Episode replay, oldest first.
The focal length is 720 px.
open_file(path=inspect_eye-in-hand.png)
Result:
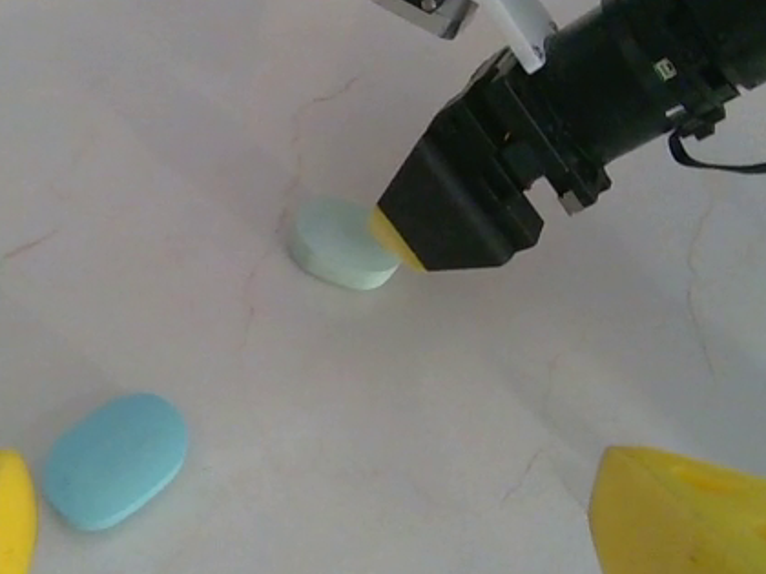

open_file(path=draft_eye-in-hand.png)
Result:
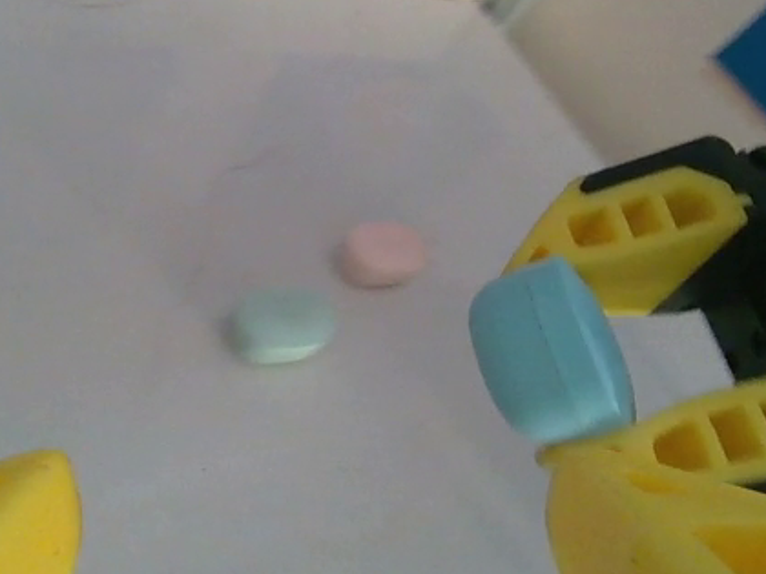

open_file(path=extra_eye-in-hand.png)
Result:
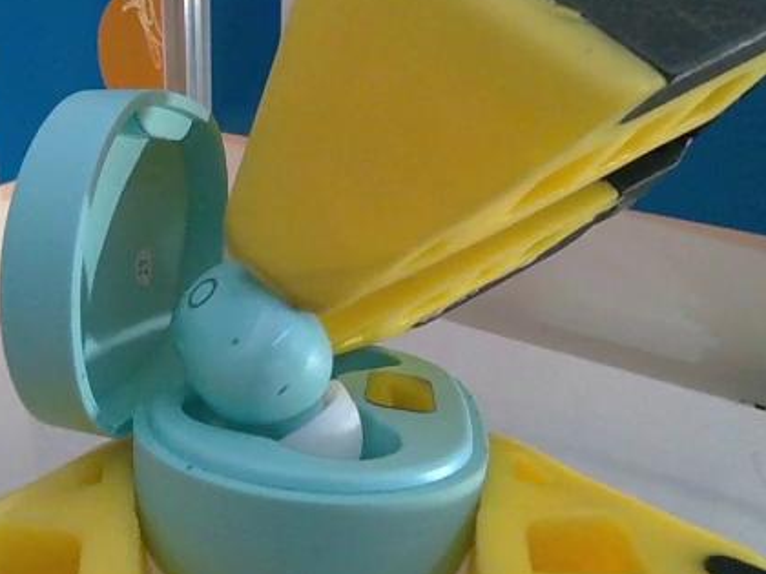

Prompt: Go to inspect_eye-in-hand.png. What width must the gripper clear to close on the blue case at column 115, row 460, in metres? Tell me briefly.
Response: My estimate is 0.042 m.

